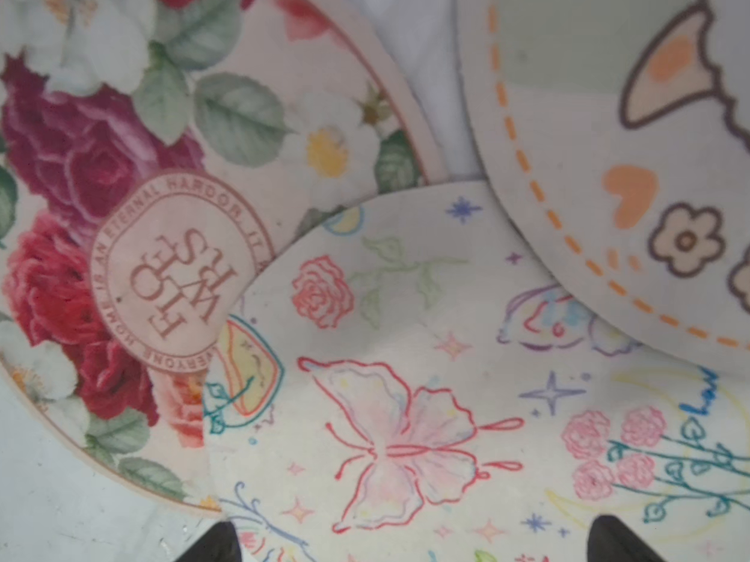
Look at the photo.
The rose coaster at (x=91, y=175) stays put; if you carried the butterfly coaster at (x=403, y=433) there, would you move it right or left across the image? left
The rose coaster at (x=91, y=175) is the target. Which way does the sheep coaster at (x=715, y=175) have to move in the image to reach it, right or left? left
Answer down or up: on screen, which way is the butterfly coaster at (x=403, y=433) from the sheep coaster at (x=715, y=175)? down
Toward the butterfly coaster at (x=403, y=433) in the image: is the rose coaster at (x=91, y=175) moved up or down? down
